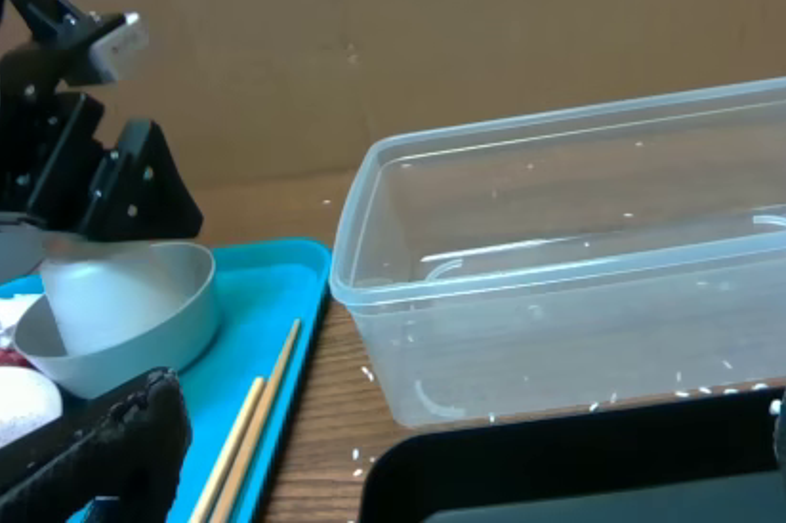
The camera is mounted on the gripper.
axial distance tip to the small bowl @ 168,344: 22 cm.
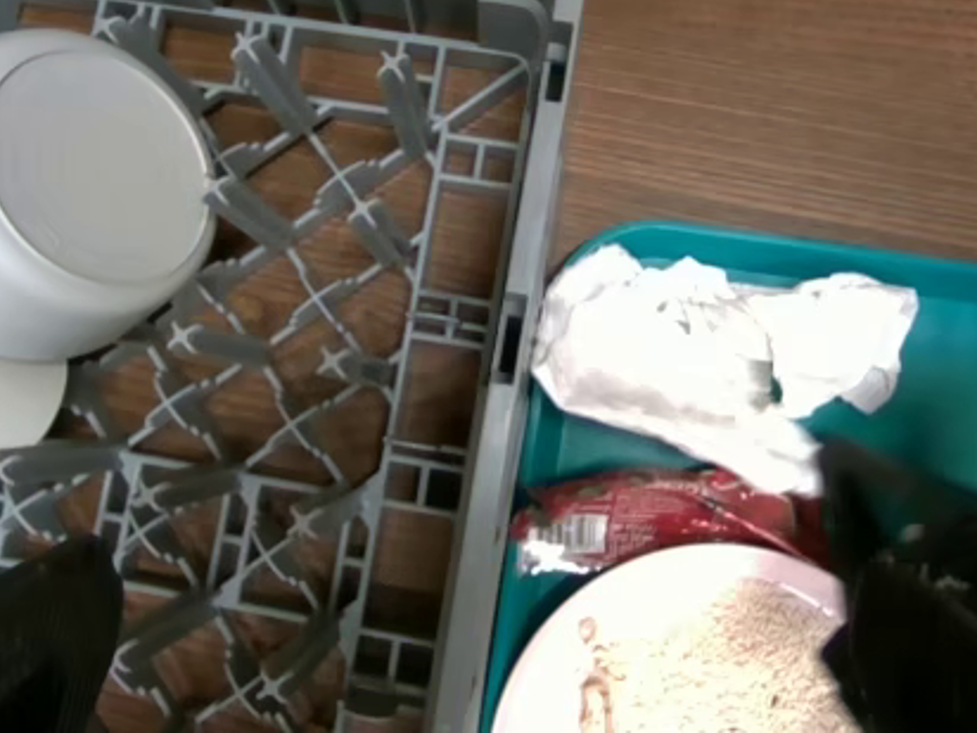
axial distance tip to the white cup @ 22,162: 16 cm.
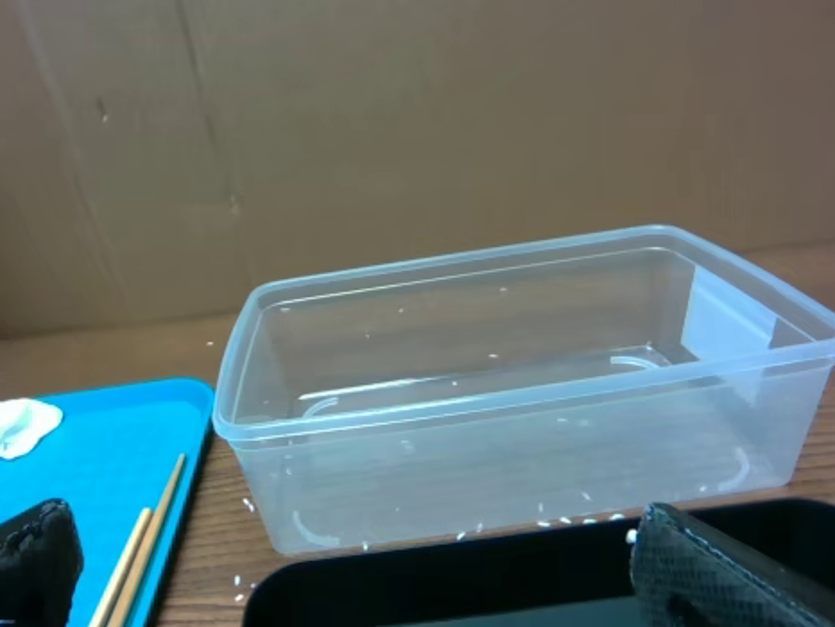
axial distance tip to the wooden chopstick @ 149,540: 19 cm.
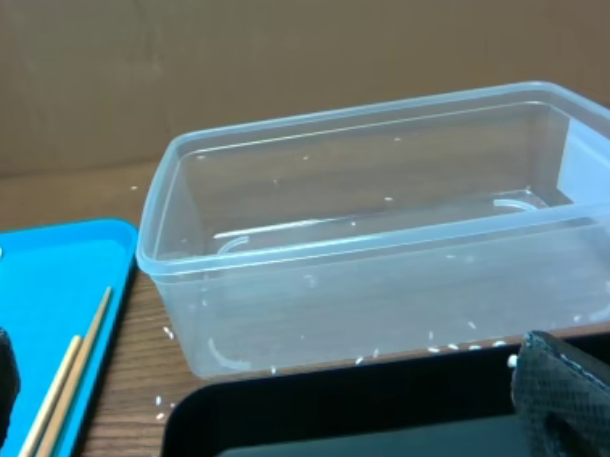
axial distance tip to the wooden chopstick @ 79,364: 19 cm.
